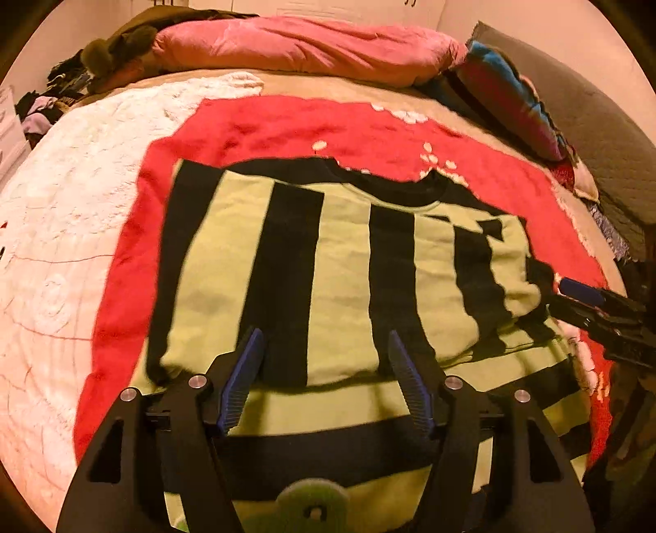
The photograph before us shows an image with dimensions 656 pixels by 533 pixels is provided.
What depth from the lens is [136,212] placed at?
174 millimetres

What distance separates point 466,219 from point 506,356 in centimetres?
15.8

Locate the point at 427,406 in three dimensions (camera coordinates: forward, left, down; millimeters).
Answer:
(67, -32, 44)

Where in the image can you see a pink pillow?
(295,45)

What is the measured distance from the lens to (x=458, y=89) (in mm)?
528

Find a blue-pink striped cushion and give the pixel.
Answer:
(513, 94)

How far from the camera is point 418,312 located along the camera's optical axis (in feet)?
0.593

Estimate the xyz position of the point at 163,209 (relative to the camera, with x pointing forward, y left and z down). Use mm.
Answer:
(188, 146, -54)

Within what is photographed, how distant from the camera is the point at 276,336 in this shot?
138mm

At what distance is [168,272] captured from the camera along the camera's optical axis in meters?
0.137

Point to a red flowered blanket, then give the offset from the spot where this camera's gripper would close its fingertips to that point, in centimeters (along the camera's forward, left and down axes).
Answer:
(287, 127), offset (15.4, 4.9, -21.7)

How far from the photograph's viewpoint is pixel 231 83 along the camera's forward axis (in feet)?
1.338

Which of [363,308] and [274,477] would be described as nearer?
[274,477]

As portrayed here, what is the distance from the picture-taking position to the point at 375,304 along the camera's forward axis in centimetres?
17.3

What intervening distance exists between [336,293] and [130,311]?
15.2 centimetres

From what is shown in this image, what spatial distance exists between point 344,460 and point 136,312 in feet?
0.557

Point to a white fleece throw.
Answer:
[62, 226]

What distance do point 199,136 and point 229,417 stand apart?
0.894 ft

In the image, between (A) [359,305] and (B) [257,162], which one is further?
(B) [257,162]

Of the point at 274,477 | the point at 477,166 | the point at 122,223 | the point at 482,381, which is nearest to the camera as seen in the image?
the point at 274,477

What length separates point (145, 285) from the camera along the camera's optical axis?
6.07 inches
